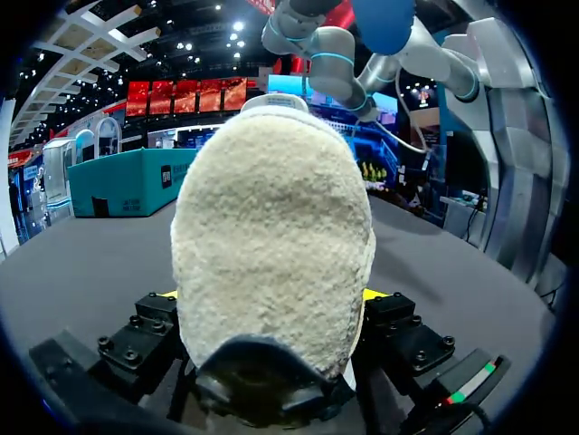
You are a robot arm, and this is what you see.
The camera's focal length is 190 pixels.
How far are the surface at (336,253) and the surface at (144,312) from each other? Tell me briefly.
Straight-line distance, the surface at (336,253) to the surface at (144,312): 8.5 cm.
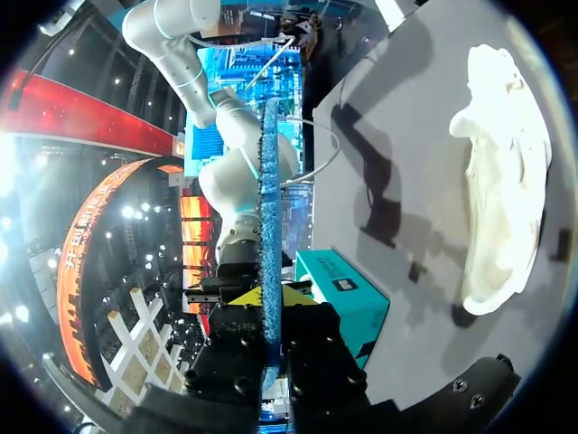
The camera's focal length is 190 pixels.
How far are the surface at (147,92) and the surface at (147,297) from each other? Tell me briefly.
Straight-line distance, the surface at (147,92) to the surface at (147,297): 653.4 cm.
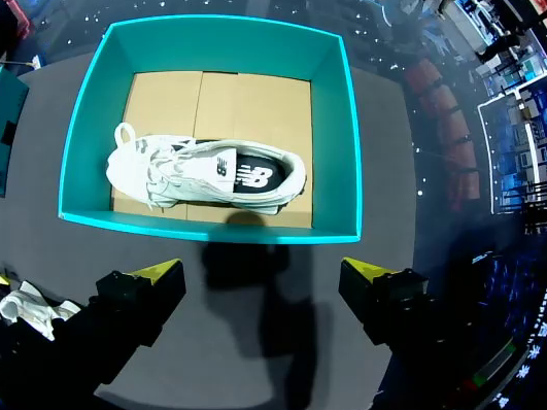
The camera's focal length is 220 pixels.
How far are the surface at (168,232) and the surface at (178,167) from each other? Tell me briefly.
Straight-line distance, the surface at (168,232) to the surface at (178,167): 8.4 cm.
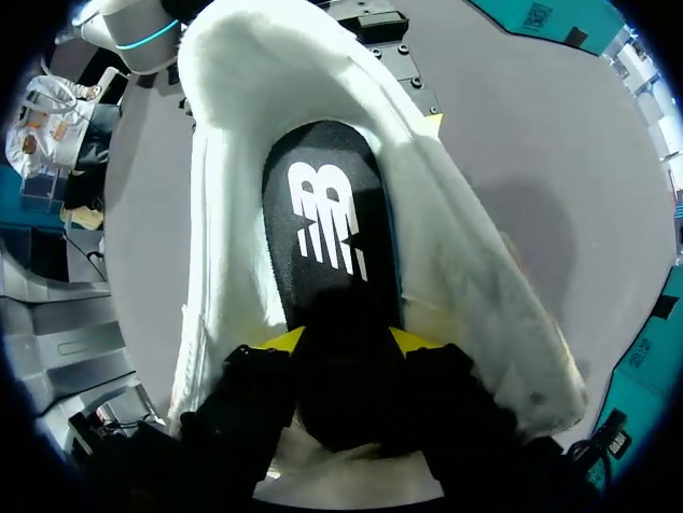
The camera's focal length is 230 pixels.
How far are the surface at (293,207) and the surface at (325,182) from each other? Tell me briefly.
Straight-line distance, the surface at (293,207) to the surface at (325,182): 1.9 cm.
